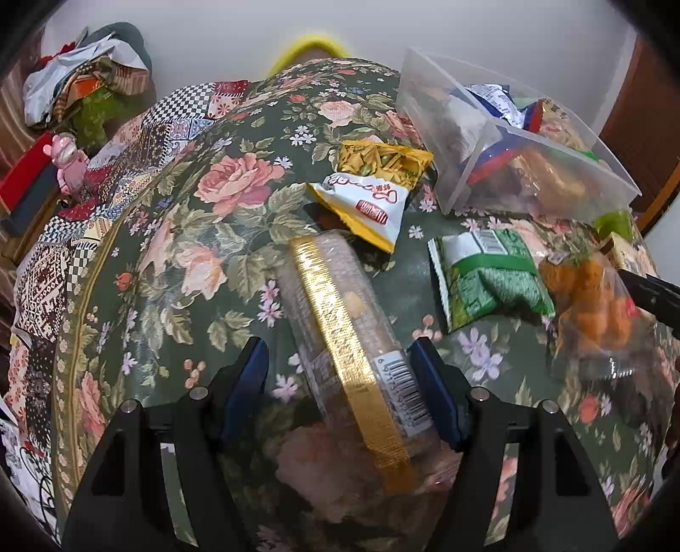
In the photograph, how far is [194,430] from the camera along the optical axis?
2.16 inches

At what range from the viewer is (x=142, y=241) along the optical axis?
0.584ft

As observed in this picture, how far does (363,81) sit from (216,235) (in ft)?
0.953

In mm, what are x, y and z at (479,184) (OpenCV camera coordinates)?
(87, -57, 141)

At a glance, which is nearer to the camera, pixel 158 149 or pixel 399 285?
pixel 399 285

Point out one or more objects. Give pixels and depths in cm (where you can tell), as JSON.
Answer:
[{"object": "orange snack bag", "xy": [595, 306]}, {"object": "gold strip", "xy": [344, 336], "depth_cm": 9.4}, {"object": "yellow-white snack bag", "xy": [374, 195], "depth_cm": 14.4}, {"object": "green packet", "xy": [489, 276], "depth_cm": 11.3}]

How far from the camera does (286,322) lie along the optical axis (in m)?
0.131

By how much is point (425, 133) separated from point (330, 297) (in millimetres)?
164

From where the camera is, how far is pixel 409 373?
0.291 ft

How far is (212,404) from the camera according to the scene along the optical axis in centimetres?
6.8

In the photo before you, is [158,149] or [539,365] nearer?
[539,365]

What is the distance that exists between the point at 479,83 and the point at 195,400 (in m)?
0.339

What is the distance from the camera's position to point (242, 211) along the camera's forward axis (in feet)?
0.521

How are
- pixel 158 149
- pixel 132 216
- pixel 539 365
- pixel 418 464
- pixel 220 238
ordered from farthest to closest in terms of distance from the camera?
pixel 158 149 → pixel 132 216 → pixel 220 238 → pixel 539 365 → pixel 418 464

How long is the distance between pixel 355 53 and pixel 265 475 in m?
1.453

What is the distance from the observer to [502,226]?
0.513 ft

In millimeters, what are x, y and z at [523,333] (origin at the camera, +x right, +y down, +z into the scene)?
(100, 32, 116)

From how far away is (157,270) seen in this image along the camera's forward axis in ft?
0.430
